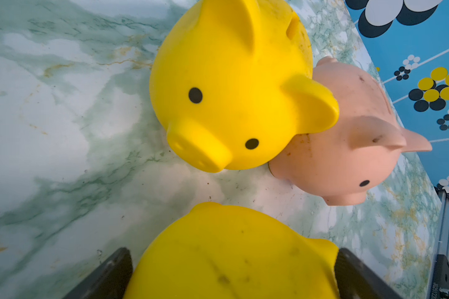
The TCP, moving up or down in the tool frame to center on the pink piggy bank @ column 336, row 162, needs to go 6 millimeters up.
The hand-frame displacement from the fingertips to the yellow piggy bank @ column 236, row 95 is 4 millimeters right, 60 millimeters up and 40 millimeters forward.
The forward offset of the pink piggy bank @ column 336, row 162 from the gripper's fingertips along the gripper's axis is 70 millimeters.
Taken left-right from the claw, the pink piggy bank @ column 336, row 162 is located 79 millimeters right.
